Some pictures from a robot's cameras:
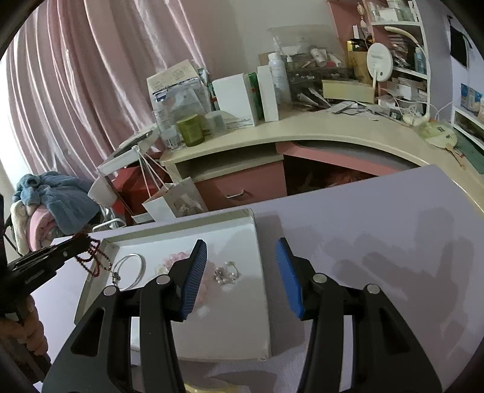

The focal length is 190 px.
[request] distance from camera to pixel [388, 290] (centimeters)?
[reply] Approximately 13.5 centimetres.
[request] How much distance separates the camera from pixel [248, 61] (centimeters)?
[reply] Approximately 71.5 centimetres.
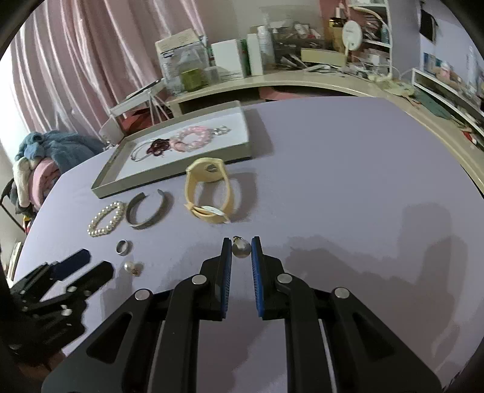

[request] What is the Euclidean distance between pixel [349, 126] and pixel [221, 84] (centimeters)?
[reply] Approximately 58.0 centimetres.
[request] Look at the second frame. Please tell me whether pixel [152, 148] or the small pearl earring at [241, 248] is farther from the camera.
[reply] Pixel [152, 148].
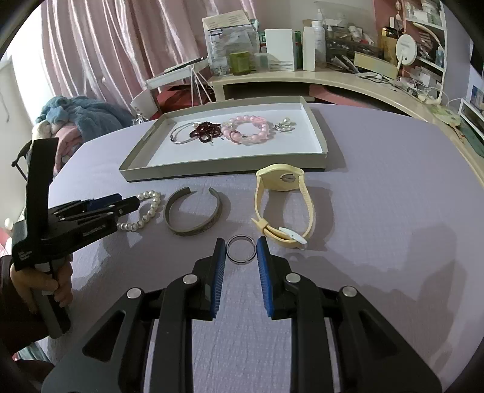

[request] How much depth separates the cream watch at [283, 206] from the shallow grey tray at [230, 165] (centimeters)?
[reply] Approximately 2.8 centimetres.
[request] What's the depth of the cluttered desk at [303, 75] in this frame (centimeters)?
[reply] Approximately 54.6 centimetres.
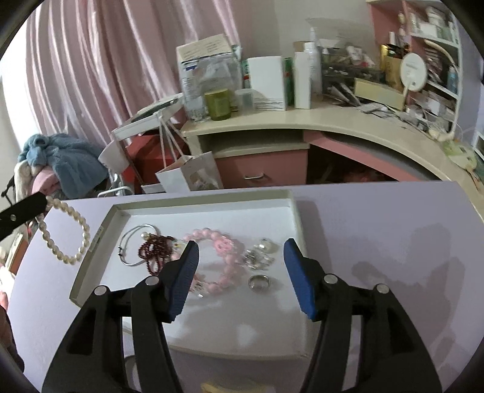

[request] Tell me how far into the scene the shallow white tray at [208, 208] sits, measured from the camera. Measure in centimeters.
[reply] Approximately 25.6 centimetres.
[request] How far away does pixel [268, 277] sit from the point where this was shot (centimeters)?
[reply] Approximately 17.7 centimetres.
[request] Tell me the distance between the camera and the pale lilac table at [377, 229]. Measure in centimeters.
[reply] Approximately 18.7 centimetres.
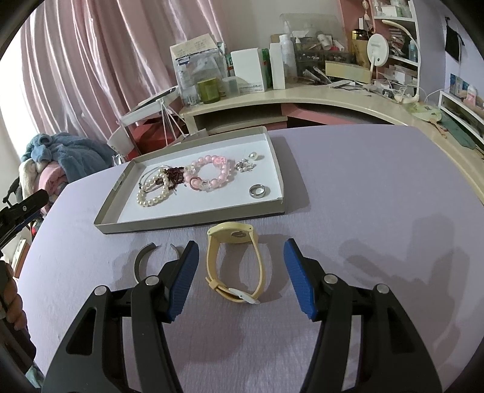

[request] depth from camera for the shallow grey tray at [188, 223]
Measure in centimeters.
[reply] Approximately 22.0 centimetres.
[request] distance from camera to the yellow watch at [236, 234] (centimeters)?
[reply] Approximately 17.8 centimetres.
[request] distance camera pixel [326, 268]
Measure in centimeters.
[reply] Approximately 15.7 centimetres.
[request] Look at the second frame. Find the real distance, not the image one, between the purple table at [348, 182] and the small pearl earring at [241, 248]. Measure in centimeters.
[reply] Approximately 15.7 centimetres.
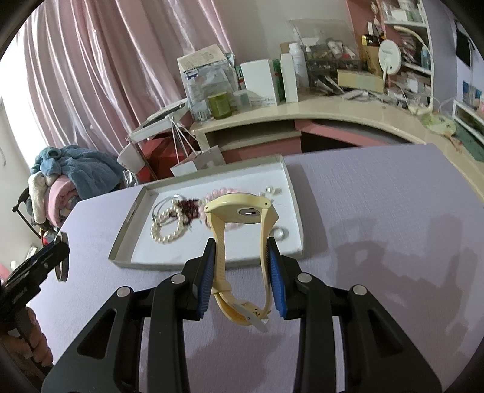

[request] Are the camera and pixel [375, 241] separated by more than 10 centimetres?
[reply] Yes.
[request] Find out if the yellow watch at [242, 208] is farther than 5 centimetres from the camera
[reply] Yes.
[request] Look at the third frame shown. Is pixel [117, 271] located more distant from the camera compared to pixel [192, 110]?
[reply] No.
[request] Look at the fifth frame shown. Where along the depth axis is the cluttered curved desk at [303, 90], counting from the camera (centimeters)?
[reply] Approximately 59.5 centimetres.
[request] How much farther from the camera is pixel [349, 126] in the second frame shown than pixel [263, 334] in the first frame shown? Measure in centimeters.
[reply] 12.8 centimetres.
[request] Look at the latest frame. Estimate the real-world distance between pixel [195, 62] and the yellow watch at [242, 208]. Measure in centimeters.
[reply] Approximately 77.7 centimetres.
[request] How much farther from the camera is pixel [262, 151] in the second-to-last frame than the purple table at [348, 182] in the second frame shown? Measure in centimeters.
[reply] 11.3 centimetres.
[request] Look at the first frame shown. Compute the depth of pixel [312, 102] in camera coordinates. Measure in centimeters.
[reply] Approximately 59.6 centimetres.
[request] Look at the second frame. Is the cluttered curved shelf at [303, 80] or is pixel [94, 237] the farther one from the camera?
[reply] The cluttered curved shelf at [303, 80].
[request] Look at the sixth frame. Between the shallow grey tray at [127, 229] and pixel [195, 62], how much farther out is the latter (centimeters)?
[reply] Approximately 32.0 centimetres.
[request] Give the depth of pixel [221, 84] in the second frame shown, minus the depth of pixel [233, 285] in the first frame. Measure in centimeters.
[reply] 46.2 centimetres.
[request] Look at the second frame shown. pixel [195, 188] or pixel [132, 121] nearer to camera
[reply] Pixel [195, 188].
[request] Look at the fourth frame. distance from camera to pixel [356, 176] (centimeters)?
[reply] Approximately 71.4 centimetres.
